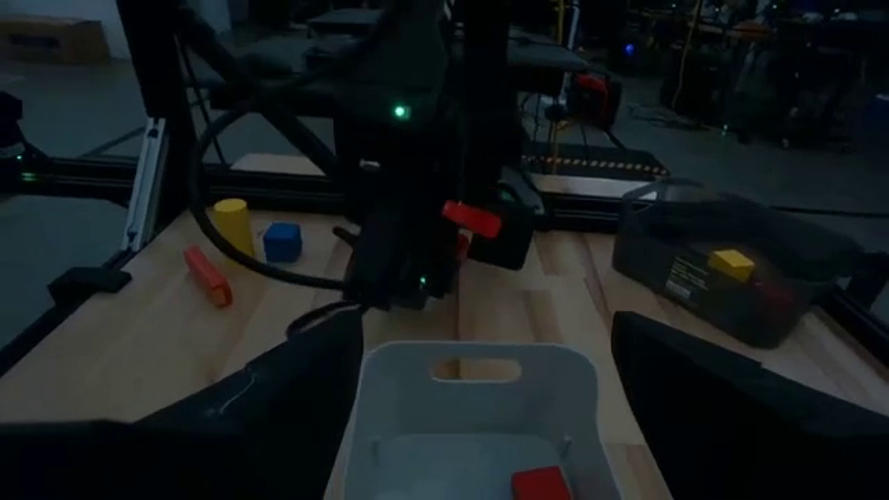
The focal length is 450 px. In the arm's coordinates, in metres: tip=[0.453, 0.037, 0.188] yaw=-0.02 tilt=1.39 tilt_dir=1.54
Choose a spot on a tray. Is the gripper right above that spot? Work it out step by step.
Tray: at (466, 415)
Spot straight below the gripper: below the picture
Offset right in the picture ≈ 0.010 m
Offset up in the picture ≈ 0.118 m
Picture right, in the arm's axes = (cos(yaw), sin(yaw)) = (cos(-0.02), sin(-0.02)) = (1.000, -0.020)
Picture up, in the arm's axes = (-sin(yaw), cos(yaw)) = (0.020, 1.000)
Move = offset right × picture right + offset up × picture up = 0.010 × (1.000, -0.020) + 0.118 × (0.020, 1.000) = (0.012, 0.118) m
Goal = tip + move = (0.453, 0.037) + (0.012, 0.118) = (0.465, 0.155) m
Distance to move = √(0.012² + 0.118²) = 0.119 m
Lined up (within 0.02 m)? 0.119 ≥ 0.02, so no
